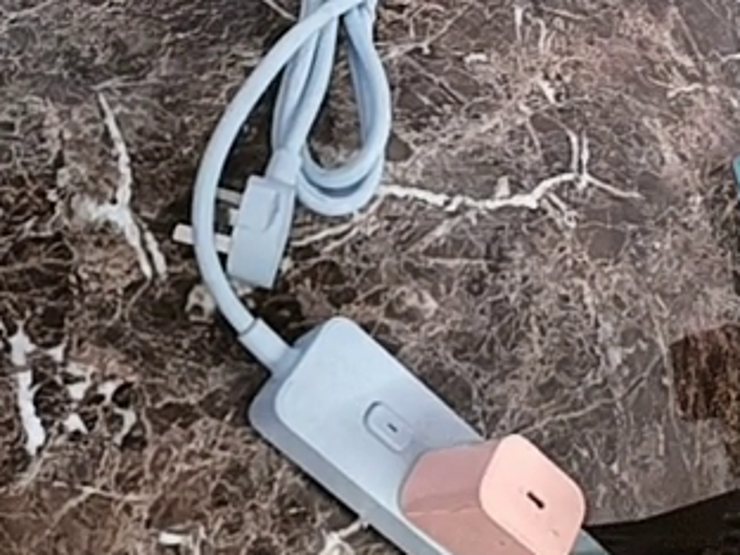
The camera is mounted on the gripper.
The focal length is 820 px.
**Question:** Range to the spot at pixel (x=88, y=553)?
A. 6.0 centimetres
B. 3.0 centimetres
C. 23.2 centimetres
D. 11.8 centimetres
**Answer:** C. 23.2 centimetres

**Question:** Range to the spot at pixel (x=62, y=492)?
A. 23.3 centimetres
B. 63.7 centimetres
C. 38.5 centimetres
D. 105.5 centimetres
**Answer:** A. 23.3 centimetres

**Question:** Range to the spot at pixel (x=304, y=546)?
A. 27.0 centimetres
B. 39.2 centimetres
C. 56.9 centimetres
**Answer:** A. 27.0 centimetres

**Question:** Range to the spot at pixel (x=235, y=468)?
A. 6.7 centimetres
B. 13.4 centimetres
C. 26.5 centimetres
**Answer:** C. 26.5 centimetres

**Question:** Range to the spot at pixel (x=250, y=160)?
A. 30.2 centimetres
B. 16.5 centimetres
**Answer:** A. 30.2 centimetres

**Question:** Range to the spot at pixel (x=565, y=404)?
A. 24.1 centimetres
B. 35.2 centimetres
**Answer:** B. 35.2 centimetres

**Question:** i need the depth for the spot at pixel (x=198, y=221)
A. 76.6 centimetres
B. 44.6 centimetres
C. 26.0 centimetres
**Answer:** C. 26.0 centimetres

